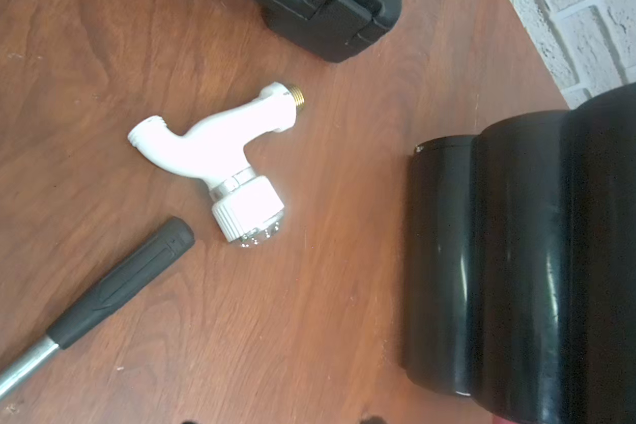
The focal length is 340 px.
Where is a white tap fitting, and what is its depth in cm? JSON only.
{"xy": [205, 154], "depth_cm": 18.3}
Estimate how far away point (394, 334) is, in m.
0.303
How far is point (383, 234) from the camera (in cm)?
29.7
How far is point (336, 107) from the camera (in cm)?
26.7
